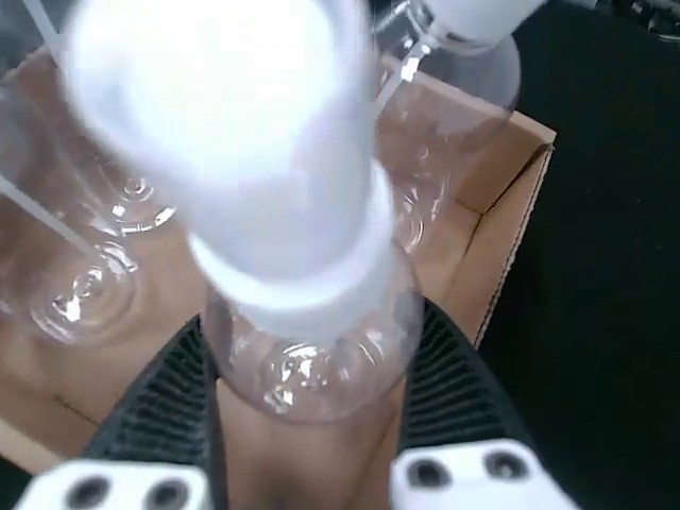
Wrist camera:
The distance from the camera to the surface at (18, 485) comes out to 14.6 cm.
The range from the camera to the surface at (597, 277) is 18.0 cm.
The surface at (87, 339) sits 16.2 cm from the camera.
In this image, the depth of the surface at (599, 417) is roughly 16.1 cm.
